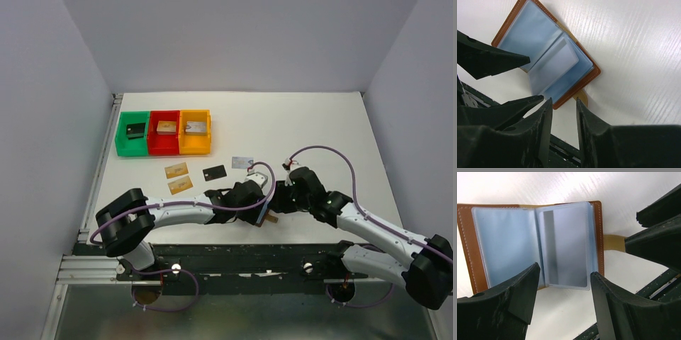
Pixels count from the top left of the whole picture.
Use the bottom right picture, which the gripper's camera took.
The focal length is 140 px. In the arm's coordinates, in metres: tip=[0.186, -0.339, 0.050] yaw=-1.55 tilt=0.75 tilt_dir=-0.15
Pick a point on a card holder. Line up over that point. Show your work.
Card holder: at (532, 243)
Going straight down, the gripper lands at: (563, 273)
Offset right in the picture ≈ -0.034 m
Offset up in the picture ≈ 0.033 m
Picture right, in the arm's axes = (cos(yaw), sin(yaw)) = (cos(-1.55), sin(-1.55)) = (0.021, -1.000)
Picture up, in the arm's axes = (-sin(yaw), cos(yaw)) = (1.000, 0.021)
Move = offset right × picture right + offset up × picture up = -0.034 × (0.021, -1.000) + 0.033 × (1.000, 0.021) = (0.032, 0.035) m
Target = tip + move = (0.186, -0.339) + (0.032, 0.035) = (0.218, -0.304) m
Distance to move = √(0.032² + 0.035²) = 0.047 m
Lined up already (within 0.02 m)? 0.047 ≥ 0.02, so no
